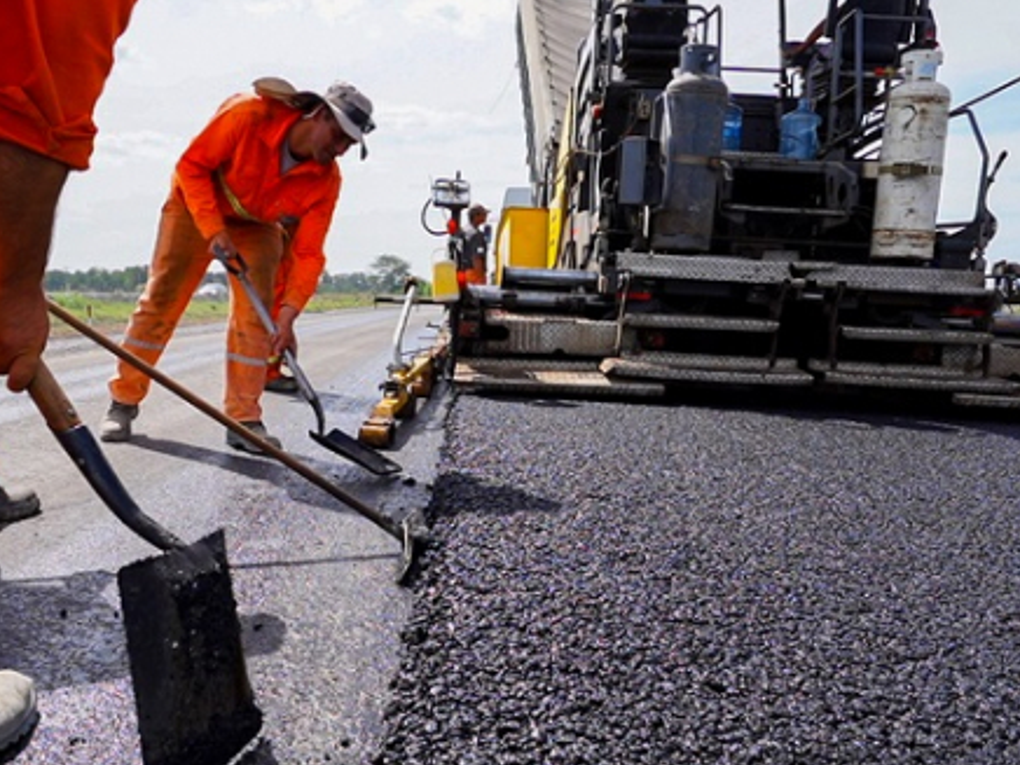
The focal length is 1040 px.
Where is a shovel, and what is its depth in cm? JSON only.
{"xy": [167, 630], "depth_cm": 160.2}
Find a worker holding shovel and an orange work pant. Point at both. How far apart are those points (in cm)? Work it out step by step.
Worker holding shovel: at (244, 232), depth: about 358.9 cm
Orange work pant: at (176, 295), depth: about 360.8 cm
Offset across the image: about 32.5 cm
Depth offset = 360.8 - 358.9 = 1.9 cm
Total distance = sqrt(offset across the image^2 + depth offset^2) = sqrt(32.5^2 + 1.9^2) = 32.6 cm
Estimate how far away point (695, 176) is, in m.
4.250
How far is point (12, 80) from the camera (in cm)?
151.2
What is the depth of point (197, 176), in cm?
338.6
